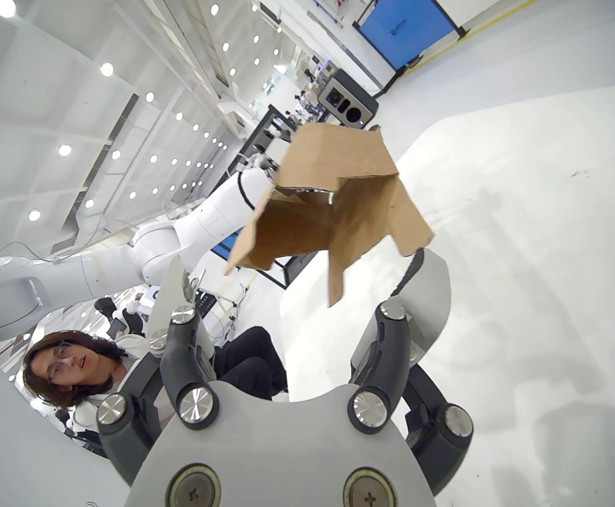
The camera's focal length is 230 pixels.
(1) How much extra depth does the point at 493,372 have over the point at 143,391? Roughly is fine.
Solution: Roughly 13 centimeters
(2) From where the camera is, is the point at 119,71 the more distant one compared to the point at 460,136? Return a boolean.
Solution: True
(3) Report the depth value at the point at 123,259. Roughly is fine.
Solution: Roughly 40 centimeters
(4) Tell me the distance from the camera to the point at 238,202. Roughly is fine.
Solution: Roughly 36 centimeters
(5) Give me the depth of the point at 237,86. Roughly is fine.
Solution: Roughly 480 centimeters
